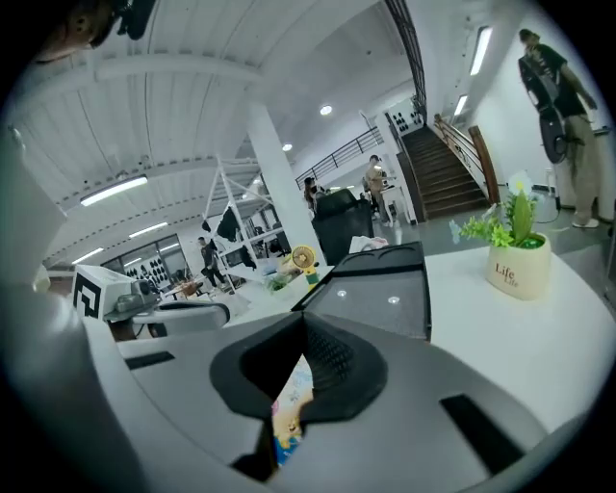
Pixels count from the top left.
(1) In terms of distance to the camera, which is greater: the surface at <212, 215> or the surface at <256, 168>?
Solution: the surface at <212, 215>
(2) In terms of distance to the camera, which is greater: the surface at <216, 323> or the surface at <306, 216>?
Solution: the surface at <306, 216>
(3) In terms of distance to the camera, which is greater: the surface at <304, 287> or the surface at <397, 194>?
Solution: the surface at <397, 194>
